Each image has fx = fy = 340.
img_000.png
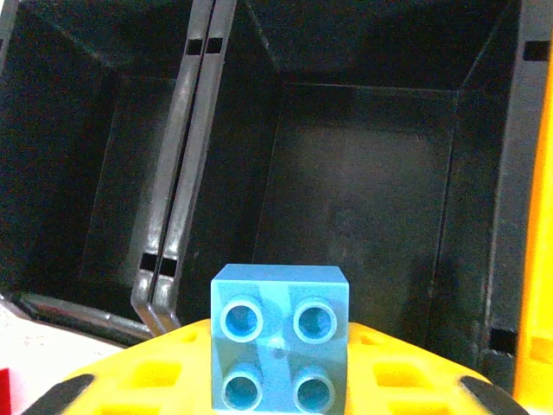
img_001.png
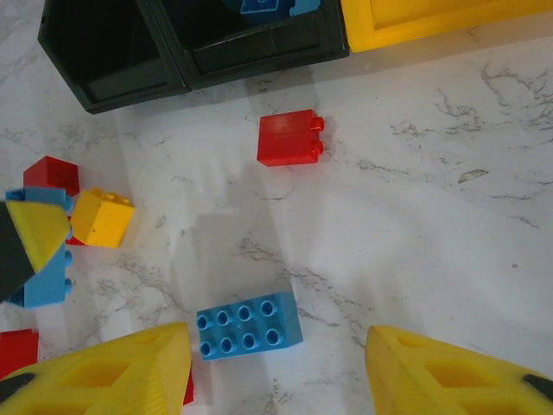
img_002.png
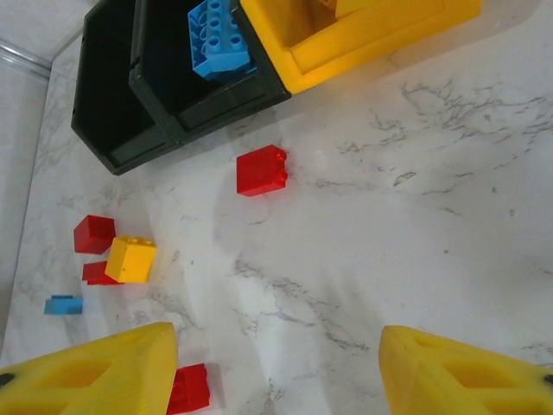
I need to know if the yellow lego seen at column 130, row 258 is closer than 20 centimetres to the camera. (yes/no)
No.
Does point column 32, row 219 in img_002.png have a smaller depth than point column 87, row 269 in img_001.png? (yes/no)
No.
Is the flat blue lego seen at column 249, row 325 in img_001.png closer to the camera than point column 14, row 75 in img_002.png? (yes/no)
Yes.
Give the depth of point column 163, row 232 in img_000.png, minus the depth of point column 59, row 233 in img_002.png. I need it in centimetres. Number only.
-38.8
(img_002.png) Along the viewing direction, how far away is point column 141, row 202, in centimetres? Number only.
38.9
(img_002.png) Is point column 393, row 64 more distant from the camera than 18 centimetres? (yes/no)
Yes.
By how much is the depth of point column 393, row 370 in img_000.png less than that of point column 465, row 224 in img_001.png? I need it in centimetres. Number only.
10.9
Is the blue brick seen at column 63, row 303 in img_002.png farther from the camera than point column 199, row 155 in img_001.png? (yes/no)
Yes.
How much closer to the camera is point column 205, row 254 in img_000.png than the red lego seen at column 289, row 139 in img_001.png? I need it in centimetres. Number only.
8.0
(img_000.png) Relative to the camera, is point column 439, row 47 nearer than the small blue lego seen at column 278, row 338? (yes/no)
No.
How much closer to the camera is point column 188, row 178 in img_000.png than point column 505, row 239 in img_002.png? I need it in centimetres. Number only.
4.3
